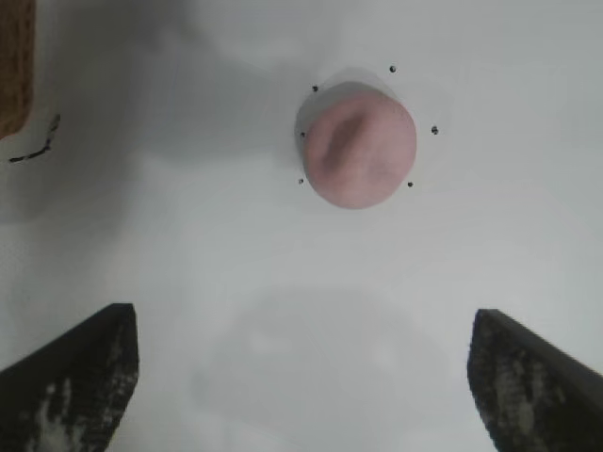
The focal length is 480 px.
- Relative to the camera, is the point at [237, 47] nearer than the point at [521, 357]? True or false?
- false
- Relative to the camera, is the point at [6, 272] nearer than the point at [516, 345]? True or false?
- false
- How far is the point at [516, 345] to the point at [331, 356]? Measure in metres.
- roughly 0.218 m
- How far into the scene is the point at [463, 220], counting from the camera? Measure in metres.
- roughly 0.296 m
- Estimate, in the real 3D scene, the distance from the point at [521, 357] to the point at [491, 104]. Measure in metres.
- roughly 0.225 m
